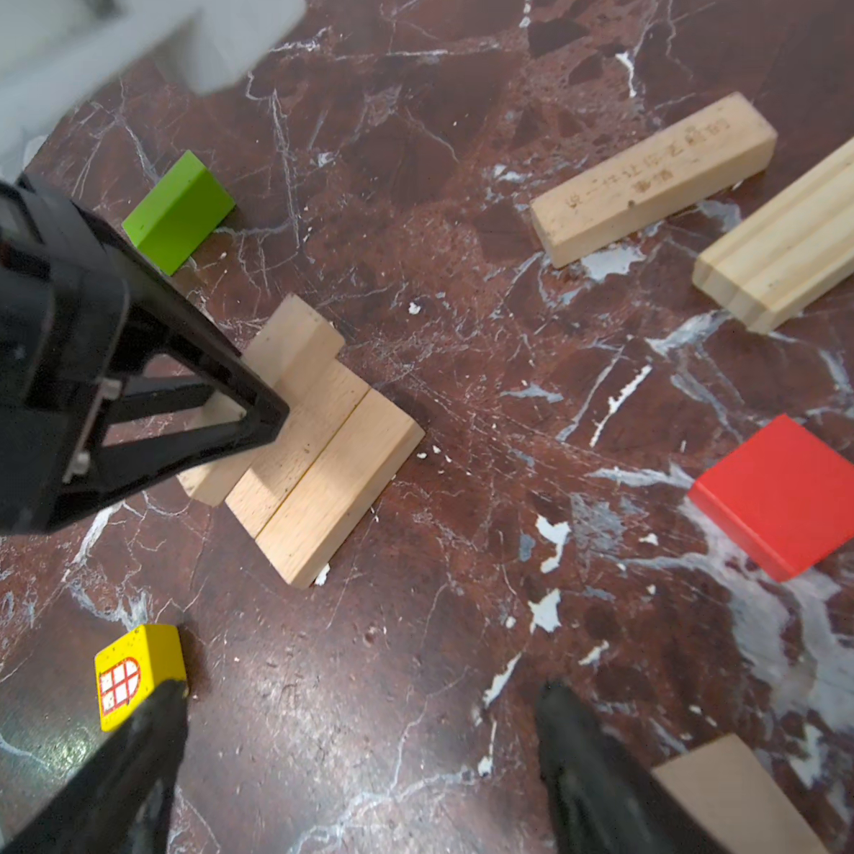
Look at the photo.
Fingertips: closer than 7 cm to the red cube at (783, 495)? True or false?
False
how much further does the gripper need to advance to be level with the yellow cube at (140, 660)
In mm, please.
74 mm
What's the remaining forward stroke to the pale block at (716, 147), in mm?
131 mm
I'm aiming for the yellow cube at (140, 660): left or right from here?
Left
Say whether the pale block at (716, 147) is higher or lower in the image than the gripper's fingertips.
Higher
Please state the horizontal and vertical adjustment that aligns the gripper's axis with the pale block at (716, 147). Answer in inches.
5.1 in right and 3.6 in up
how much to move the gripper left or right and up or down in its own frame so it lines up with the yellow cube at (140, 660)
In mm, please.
84 mm left and 79 mm down
